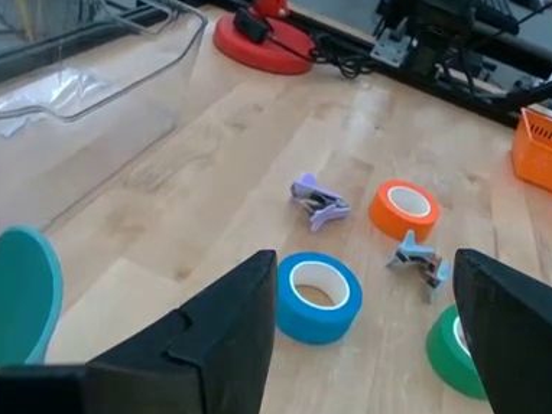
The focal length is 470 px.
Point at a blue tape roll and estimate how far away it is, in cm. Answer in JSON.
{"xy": [314, 323], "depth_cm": 29.8}
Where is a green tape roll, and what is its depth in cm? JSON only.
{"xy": [447, 349], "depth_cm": 31.5}
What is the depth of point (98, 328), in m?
0.27
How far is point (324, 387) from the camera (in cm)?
28.6
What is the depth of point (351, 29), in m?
0.84
